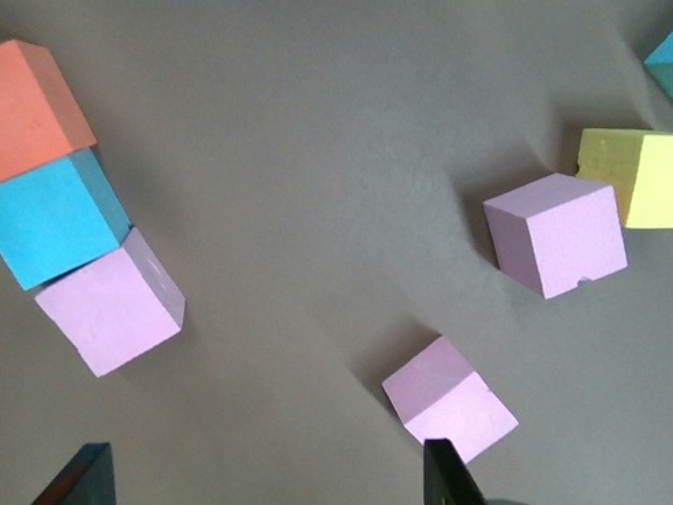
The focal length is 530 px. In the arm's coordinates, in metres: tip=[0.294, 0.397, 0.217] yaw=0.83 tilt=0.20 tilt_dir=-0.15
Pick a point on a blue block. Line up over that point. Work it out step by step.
Blue block: at (51, 219)
Going straight down, the gripper lands at: (251, 254)
Gap right in the picture ≈ -0.112 m
Gap up in the picture ≈ 0.043 m
Picture right, in the arm's axes = (cos(yaw), sin(yaw)) = (cos(0.83), sin(0.83)) = (0.675, 0.738)
Picture up, in the arm's axes = (-sin(yaw), cos(yaw)) = (-0.738, 0.675)
Move = gap right * picture right + gap up * picture up = -0.112 * (0.675, 0.738) + 0.043 * (-0.738, 0.675) = (-0.107, -0.054) m
New position = tip + move = (0.294, 0.397) + (-0.107, -0.054) = (0.187, 0.343) m
Distance to move = sqrt((-0.107)^2 + (-0.054)^2) = 0.120 m
Lined up already (within 0.02 m)? 0.120 >= 0.02, so no
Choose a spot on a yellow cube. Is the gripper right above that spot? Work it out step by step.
Yellow cube: at (664, 176)
Going straight down, the gripper lands at: (251, 254)
Gap right in the picture ≈ 0.260 m
Gap up in the picture ≈ 0.055 m
Picture right, in the arm's axes = (cos(yaw), sin(yaw)) = (cos(0.83), sin(0.83)) = (0.675, 0.738)
Picture up, in the arm's axes = (-sin(yaw), cos(yaw)) = (-0.738, 0.675)
Move = gap right * picture right + gap up * picture up = 0.260 * (0.675, 0.738) + 0.055 * (-0.738, 0.675) = (0.135, 0.229) m
New position = tip + move = (0.294, 0.397) + (0.135, 0.229) = (0.429, 0.626) m
Distance to move = sqrt(0.135^2 + 0.229^2) = 0.266 m
Lined up (within 0.02 m)? 0.266 >= 0.02, so no
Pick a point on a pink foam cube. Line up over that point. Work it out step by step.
Pink foam cube: at (442, 401)
Going straight down, the gripper lands at: (251, 254)
Gap right in the picture ≈ 0.124 m
Gap up in the picture ≈ -0.095 m
Picture right, in the arm's axes = (cos(yaw), sin(yaw)) = (cos(0.83), sin(0.83)) = (0.675, 0.738)
Picture up, in the arm's axes = (-sin(yaw), cos(yaw)) = (-0.738, 0.675)
Move = gap right * picture right + gap up * picture up = 0.124 * (0.675, 0.738) + (-0.095) * (-0.738, 0.675) = (0.154, 0.027) m
New position = tip + move = (0.294, 0.397) + (0.154, 0.027) = (0.448, 0.424) m
Distance to move = sqrt(0.154^2 + 0.027^2) = 0.156 m
Lined up already (within 0.02 m)? 0.156 >= 0.02, so no
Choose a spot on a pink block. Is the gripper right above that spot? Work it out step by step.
Pink block: at (118, 306)
Going straight down, the gripper lands at: (251, 254)
Gap right in the picture ≈ -0.080 m
Gap up in the picture ≈ -0.011 m
Picture right, in the arm's axes = (cos(yaw), sin(yaw)) = (cos(0.83), sin(0.83)) = (0.675, 0.738)
Picture up, in the arm's axes = (-sin(yaw), cos(yaw)) = (-0.738, 0.675)
Move = gap right * picture right + gap up * picture up = -0.080 * (0.675, 0.738) + (-0.011) * (-0.738, 0.675) = (-0.046, -0.066) m
New position = tip + move = (0.294, 0.397) + (-0.046, -0.066) = (0.248, 0.331) m
Distance to move = sqrt((-0.046)^2 + (-0.066)^2) = 0.080 m
Lined up (within 0.02 m)? 0.080 >= 0.02, so no
